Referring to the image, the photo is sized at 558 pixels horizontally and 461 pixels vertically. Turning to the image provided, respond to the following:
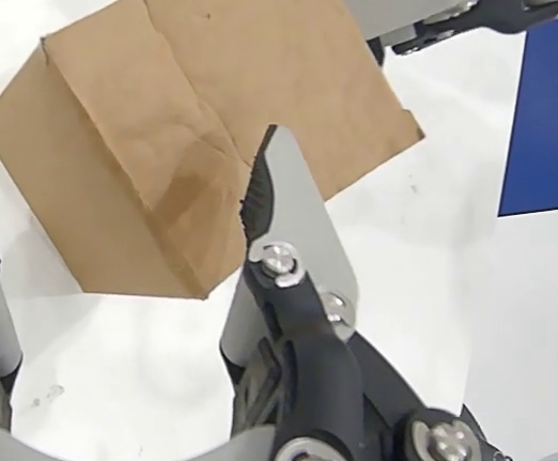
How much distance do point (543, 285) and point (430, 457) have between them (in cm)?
249.4

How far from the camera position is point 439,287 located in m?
0.38

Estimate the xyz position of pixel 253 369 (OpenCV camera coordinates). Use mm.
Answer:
(-4, 22, 89)

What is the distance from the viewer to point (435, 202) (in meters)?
0.39

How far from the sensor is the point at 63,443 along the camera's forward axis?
18.6 cm

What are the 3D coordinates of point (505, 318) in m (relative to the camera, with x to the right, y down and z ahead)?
(0.747, 0.284, 2.089)

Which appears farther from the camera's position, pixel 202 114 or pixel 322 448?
pixel 202 114

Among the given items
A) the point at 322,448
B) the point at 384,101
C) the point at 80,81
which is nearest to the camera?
the point at 322,448

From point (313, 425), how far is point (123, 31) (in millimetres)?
106

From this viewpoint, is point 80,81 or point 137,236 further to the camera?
point 137,236

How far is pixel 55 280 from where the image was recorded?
18.8 cm

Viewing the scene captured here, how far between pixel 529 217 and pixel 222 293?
2.34 metres

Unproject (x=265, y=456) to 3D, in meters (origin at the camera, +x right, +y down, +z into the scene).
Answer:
(-0.002, 0.027, 0.069)

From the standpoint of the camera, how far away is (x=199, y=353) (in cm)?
23.4

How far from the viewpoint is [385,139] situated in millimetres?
172

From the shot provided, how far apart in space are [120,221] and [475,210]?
13.13 inches

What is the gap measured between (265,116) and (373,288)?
0.20m

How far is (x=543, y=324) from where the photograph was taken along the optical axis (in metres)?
2.31

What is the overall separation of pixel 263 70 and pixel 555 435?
8.021 feet

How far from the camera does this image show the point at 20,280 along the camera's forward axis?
178 mm

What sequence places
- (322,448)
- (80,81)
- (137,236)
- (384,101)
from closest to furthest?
(322,448) → (80,81) → (137,236) → (384,101)

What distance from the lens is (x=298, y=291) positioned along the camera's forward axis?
0.09 m

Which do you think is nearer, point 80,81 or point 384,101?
point 80,81
